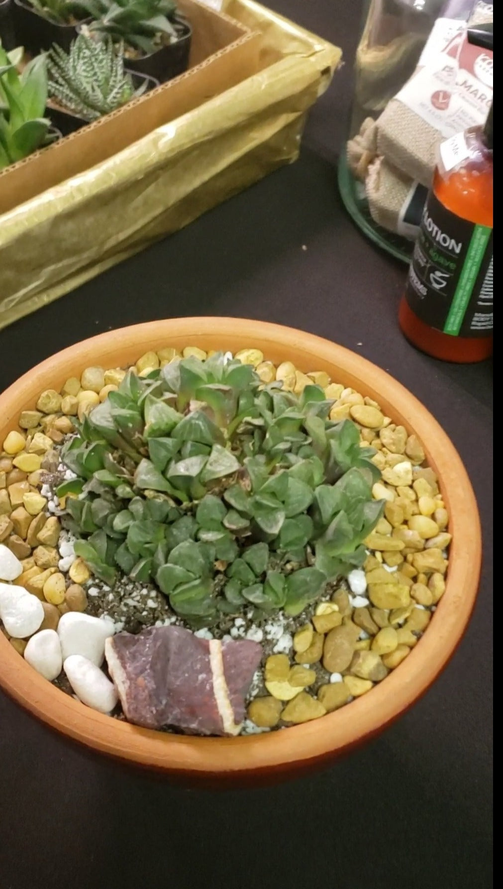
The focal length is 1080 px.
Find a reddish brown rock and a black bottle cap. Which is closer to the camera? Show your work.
Reddish brown rock: at (182, 678), depth ~ 42.1 cm
Black bottle cap: at (486, 45), depth ~ 55.2 cm
Depths: 42.1 < 55.2
Answer: reddish brown rock
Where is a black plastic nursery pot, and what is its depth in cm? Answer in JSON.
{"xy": [78, 122], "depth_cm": 67.9}
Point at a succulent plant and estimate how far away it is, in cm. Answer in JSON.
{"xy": [220, 490], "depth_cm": 43.5}
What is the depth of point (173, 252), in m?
0.748
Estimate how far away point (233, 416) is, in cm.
45.2
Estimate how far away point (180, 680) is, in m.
0.420
